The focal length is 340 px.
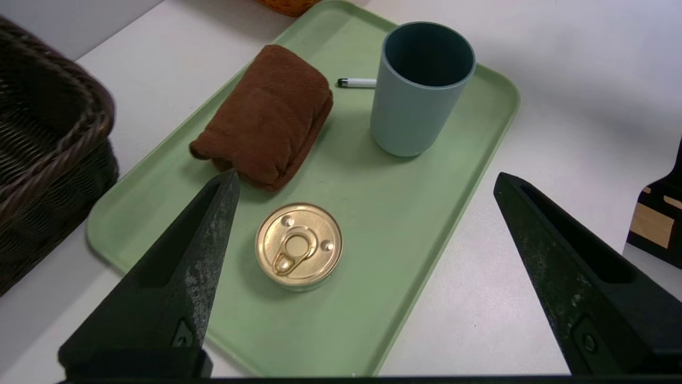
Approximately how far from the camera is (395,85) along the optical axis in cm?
25.1

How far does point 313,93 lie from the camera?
0.988 ft

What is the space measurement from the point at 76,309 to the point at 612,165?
0.505 m

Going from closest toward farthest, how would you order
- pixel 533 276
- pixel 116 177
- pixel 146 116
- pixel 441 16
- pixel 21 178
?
pixel 533 276
pixel 21 178
pixel 116 177
pixel 146 116
pixel 441 16

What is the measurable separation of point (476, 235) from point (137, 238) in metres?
0.294

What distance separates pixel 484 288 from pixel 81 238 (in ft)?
1.125

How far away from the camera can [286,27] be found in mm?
416

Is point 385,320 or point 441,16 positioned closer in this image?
point 385,320

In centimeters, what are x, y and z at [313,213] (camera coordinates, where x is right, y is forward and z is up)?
(-2.1, 27.0, -1.5)

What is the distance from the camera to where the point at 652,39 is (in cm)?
43.8

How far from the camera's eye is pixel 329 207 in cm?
31.0

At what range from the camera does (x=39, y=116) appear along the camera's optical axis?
0.307m

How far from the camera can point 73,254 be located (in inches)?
11.12

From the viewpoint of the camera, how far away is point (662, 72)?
0.412 m

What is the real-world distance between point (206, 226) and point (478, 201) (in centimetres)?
28.4

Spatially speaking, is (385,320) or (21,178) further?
(385,320)

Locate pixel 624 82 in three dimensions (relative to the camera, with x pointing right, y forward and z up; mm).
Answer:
(335, 401, 132)

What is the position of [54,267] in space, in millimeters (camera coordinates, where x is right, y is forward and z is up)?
(-234, 277, -60)

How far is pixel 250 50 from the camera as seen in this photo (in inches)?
15.54

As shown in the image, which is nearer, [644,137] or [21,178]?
[21,178]

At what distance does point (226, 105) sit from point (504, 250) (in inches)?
10.70

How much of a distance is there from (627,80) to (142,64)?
0.563m

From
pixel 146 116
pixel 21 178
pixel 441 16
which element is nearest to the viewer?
pixel 21 178
